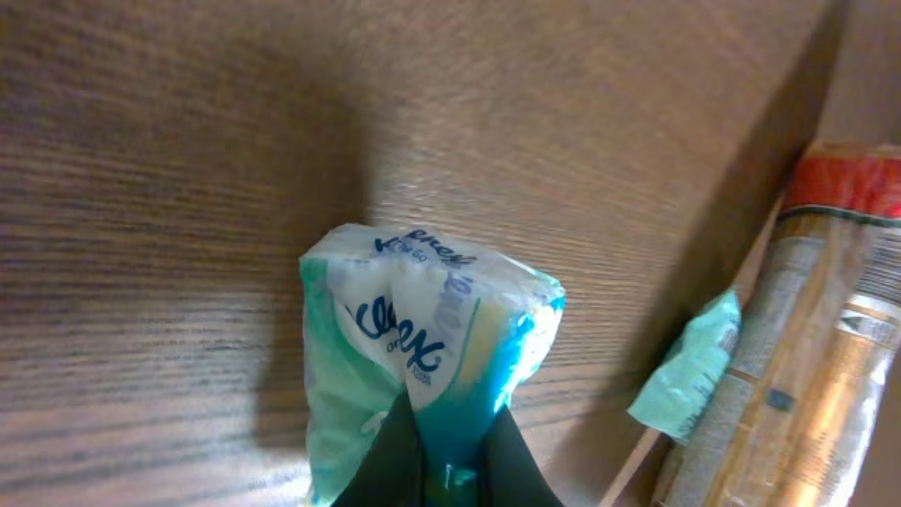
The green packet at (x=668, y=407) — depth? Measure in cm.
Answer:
23.6 cm, roughly.
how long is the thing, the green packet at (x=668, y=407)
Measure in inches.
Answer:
I make the green packet at (x=668, y=407) about 3.2 in.
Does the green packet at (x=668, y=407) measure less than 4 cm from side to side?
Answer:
Yes
